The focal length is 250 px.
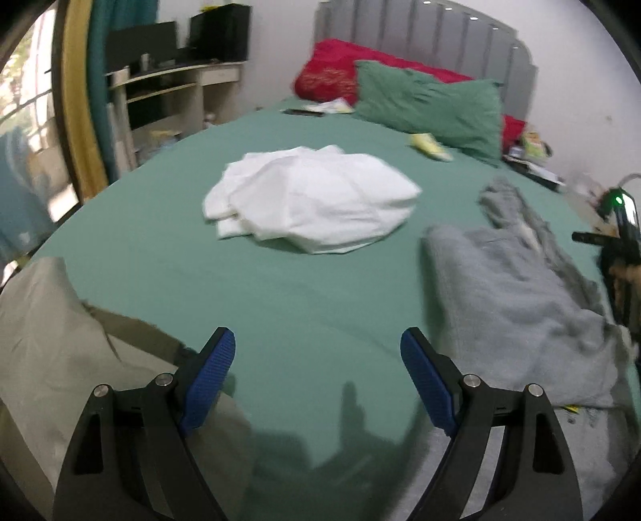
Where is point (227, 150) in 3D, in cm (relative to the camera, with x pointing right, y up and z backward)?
(-19.5, 24.3, -47.1)

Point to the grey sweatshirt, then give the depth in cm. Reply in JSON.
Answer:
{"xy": [513, 297], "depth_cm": 16.9}

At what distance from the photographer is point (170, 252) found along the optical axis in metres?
0.246

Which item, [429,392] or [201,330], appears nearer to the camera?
[429,392]

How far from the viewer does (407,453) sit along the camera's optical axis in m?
0.128

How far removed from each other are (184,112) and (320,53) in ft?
2.939

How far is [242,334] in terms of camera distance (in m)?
0.192

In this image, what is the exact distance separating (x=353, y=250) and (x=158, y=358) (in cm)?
22.5

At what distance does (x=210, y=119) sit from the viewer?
4.505 feet

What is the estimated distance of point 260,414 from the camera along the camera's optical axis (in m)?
0.146

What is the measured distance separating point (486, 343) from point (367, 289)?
12.4 centimetres

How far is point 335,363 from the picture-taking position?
181 millimetres

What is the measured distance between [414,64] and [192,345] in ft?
4.739

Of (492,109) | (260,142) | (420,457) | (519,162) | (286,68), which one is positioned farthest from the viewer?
(286,68)

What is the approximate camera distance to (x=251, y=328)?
0.643 ft

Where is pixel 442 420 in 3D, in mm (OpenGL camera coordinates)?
(41, -52, -62)

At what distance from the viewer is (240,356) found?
0.177 m

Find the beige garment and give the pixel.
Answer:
(60,345)

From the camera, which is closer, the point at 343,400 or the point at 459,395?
the point at 459,395
